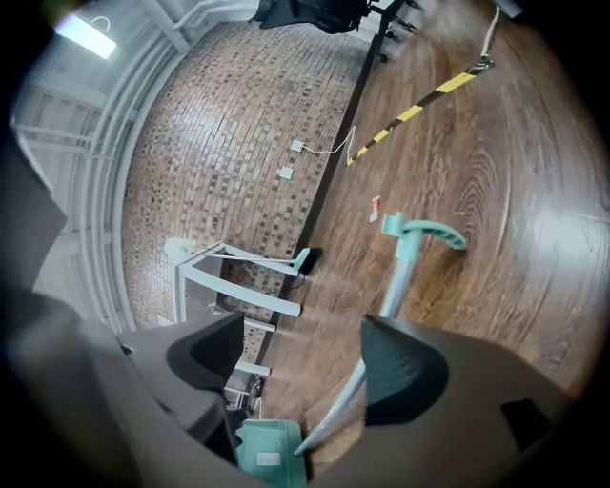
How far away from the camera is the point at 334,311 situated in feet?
1.275

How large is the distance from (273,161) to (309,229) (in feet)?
2.054

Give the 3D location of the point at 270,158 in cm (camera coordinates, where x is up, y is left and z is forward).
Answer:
(67.7, 28.1, 103.4)

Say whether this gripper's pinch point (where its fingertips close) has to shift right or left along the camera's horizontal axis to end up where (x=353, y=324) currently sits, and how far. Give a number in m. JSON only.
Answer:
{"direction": "right", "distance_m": 0.112}

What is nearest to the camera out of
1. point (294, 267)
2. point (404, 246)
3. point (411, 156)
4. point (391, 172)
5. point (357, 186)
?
point (404, 246)

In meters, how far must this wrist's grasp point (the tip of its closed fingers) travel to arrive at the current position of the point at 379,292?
0.202

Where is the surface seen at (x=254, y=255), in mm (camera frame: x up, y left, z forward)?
(-107, 421, 1133)

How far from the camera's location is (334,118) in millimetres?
974

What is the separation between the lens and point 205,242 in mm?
1142

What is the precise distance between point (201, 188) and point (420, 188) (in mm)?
1434

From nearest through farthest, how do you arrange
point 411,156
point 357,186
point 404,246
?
point 404,246 → point 411,156 → point 357,186

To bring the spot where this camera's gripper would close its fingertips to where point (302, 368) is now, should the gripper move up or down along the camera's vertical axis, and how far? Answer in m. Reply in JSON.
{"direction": "down", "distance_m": 0.404}

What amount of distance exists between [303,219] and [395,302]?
1.089 metres

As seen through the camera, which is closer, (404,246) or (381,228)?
(404,246)

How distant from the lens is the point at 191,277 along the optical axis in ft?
2.046

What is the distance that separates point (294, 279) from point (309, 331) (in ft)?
2.456

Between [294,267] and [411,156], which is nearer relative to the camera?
[411,156]

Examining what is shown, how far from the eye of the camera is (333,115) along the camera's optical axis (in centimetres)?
96.8

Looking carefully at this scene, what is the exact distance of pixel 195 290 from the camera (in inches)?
29.99

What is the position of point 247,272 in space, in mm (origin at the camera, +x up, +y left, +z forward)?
(-262, 518, 1214)

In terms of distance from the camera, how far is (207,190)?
104.7cm

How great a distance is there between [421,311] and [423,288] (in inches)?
1.21

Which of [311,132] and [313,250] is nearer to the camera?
[313,250]

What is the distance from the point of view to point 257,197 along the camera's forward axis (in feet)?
3.598

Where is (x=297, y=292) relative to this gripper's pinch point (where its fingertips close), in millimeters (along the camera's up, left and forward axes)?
(-289, 44, 854)

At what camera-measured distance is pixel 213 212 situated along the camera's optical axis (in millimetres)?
1093

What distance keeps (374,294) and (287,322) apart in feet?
2.818
